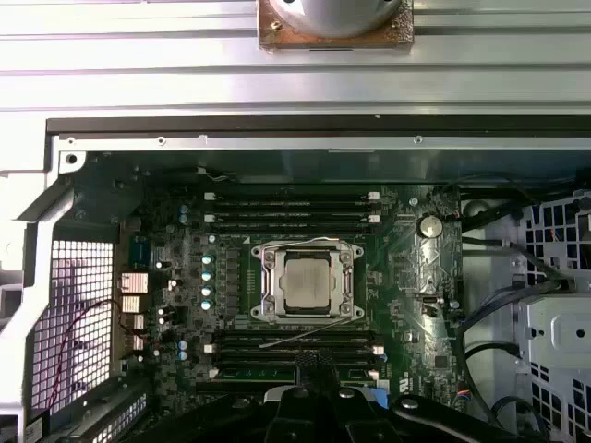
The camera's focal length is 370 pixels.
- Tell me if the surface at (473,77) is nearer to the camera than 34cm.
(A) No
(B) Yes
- B
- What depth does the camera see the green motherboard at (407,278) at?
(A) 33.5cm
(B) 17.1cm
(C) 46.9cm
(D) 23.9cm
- A
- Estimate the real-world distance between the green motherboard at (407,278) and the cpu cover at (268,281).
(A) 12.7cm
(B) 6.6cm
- A
